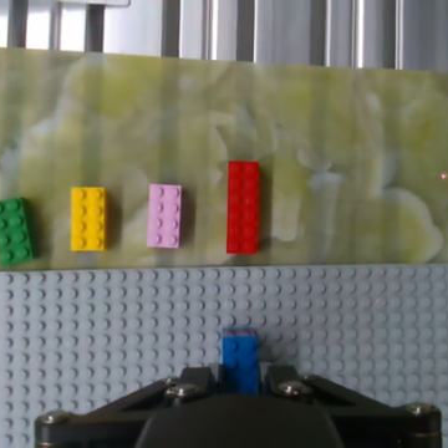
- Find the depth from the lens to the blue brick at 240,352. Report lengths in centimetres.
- 25.7 cm
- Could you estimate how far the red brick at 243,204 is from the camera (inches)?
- 11.1 in
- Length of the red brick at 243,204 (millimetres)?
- 46 mm
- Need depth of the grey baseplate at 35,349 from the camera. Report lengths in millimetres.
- 280 mm
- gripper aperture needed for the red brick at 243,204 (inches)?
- 0.6 in
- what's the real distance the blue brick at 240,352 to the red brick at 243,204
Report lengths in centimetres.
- 7.3 cm
